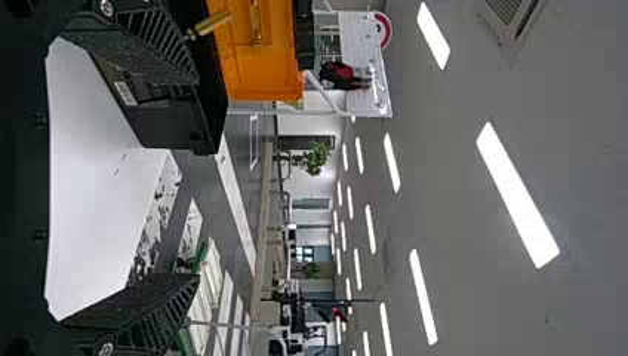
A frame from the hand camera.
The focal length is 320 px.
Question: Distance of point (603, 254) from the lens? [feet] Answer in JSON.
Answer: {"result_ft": 6}

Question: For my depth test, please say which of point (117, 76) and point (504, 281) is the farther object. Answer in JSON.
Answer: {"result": "point (504, 281)"}

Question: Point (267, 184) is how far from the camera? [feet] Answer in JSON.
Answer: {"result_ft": 27}

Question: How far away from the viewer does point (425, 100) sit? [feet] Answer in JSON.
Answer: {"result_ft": 15}

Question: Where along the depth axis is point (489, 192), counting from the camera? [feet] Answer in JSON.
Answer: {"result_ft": 10}

